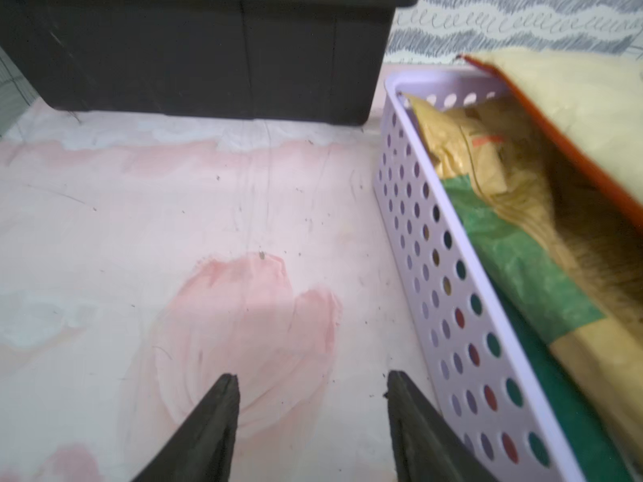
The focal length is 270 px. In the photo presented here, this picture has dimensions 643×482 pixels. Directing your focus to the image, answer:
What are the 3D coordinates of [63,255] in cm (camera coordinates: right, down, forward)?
(-18.4, 1.0, 18.7)

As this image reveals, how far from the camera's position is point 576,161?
11.5cm

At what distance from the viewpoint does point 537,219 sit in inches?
4.78

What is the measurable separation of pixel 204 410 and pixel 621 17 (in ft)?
2.069

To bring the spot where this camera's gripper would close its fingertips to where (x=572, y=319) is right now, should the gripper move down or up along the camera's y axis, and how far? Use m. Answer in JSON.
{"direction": "up", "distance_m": 0.023}

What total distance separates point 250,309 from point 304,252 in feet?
0.177

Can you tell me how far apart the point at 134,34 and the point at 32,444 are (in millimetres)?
264

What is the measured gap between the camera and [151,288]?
7.03 inches

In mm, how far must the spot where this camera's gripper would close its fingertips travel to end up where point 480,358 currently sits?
68

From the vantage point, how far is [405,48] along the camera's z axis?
388mm

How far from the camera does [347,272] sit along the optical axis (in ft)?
0.636

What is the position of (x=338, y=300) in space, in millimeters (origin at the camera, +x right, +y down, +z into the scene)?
(11, 37, 182)

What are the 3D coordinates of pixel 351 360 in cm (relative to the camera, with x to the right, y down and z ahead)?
(1.7, 6.6, 16.3)

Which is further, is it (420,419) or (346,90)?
(346,90)

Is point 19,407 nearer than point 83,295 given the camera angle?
Yes

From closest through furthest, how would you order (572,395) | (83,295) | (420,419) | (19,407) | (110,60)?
(420,419) → (572,395) → (19,407) → (83,295) → (110,60)

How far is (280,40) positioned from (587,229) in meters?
0.233

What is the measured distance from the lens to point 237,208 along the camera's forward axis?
0.218 meters

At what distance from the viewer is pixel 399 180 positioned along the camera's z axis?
0.178 metres

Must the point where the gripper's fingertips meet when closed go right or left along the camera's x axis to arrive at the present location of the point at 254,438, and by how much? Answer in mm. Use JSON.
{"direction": "left", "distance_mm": 32}

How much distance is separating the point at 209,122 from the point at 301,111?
9.6 cm

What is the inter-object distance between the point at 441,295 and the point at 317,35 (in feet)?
0.665

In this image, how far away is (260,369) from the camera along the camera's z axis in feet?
0.516

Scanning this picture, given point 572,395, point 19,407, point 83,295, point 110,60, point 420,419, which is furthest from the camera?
point 110,60

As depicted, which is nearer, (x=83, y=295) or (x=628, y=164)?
(x=628, y=164)

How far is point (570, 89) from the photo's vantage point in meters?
0.129

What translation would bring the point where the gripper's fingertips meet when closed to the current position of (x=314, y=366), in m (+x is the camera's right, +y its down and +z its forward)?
(-0.002, 0.021, 0.063)
